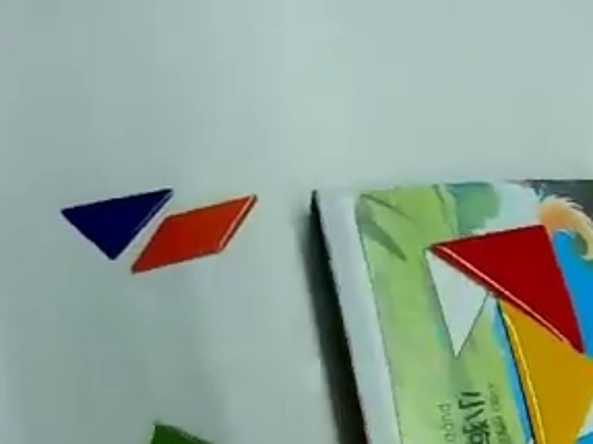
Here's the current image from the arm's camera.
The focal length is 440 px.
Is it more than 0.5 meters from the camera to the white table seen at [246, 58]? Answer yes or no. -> No.
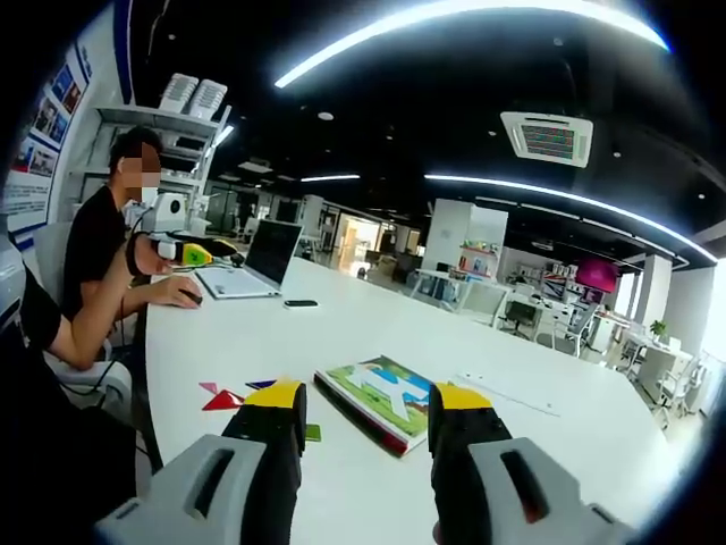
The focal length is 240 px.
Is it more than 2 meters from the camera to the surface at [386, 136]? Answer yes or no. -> Yes.
